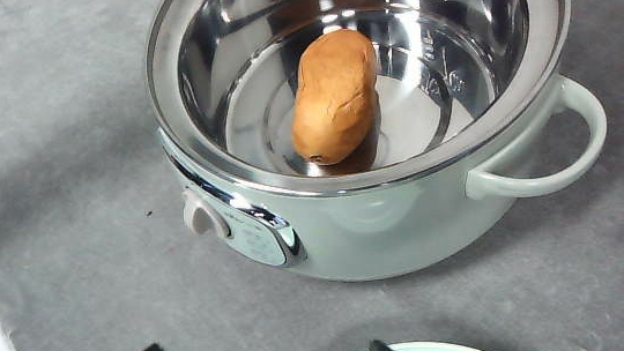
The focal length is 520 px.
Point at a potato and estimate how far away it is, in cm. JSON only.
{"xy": [338, 69], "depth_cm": 32.5}
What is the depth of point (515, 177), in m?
0.273
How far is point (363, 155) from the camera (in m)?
0.369
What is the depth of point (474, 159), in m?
0.250
